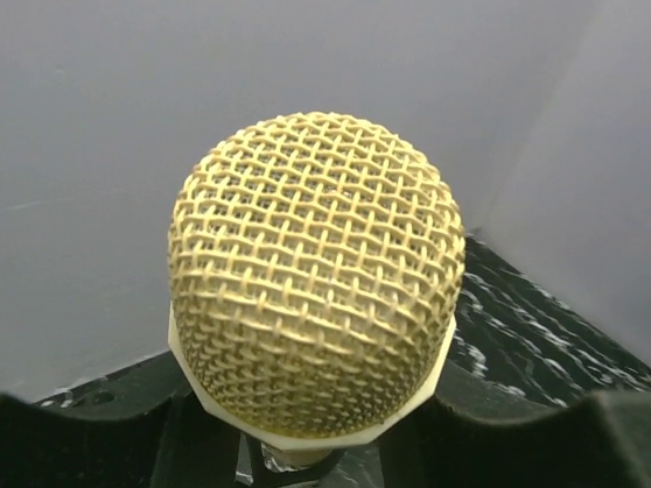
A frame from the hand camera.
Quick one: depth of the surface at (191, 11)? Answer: Roughly 0.359 m from the viewpoint.
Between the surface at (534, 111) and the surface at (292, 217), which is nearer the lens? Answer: The surface at (292, 217), it seems.
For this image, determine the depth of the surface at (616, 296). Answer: 0.766 m.
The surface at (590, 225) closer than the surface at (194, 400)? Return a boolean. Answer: false
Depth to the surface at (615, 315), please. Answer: 0.774 m.
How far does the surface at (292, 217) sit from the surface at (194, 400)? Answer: I'd say 0.035 m.
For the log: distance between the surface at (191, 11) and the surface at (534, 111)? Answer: ~0.642 m
